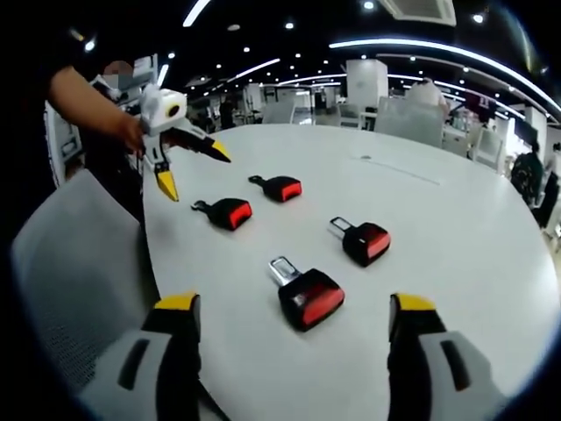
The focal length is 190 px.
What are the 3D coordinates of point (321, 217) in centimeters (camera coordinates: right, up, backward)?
(5.4, -0.3, -28.9)

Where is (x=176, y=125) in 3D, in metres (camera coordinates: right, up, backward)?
(-0.194, 0.157, -0.255)

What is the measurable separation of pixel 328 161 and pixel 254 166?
0.216 meters

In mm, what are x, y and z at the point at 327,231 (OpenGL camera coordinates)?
(57, -23, -259)

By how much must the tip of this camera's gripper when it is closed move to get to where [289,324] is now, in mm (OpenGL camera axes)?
(-2, -40, -27)

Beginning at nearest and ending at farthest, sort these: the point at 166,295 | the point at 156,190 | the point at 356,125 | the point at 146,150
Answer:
the point at 166,295, the point at 146,150, the point at 156,190, the point at 356,125

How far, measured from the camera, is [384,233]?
199 mm

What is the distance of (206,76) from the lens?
14.906 feet

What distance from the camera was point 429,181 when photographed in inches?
14.62

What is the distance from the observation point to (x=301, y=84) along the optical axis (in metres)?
5.307

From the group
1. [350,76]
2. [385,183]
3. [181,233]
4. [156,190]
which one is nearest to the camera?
[181,233]

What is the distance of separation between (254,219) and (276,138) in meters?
0.715

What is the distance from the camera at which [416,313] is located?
6.9 centimetres

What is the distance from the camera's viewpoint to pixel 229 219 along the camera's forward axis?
26.8cm

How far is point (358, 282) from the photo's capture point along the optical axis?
18.1 cm

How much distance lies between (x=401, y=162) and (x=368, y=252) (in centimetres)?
46.3

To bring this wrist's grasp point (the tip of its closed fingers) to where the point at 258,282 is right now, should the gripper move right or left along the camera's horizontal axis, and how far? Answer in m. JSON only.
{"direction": "left", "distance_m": 0.037}

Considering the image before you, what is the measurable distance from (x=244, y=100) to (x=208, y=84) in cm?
175.4

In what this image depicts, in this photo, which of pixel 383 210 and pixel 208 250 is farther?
pixel 383 210

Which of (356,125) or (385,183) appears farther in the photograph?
(356,125)

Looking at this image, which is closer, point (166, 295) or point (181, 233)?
point (166, 295)

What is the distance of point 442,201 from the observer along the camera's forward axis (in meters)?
0.294

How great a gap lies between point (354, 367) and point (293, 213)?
0.791 feet

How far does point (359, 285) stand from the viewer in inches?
7.03

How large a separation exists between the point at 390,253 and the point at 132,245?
1.407 feet

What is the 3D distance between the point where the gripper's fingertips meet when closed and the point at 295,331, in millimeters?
49

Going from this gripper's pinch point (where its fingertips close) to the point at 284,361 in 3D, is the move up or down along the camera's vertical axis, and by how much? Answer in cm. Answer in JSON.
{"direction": "down", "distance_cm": 6.2}
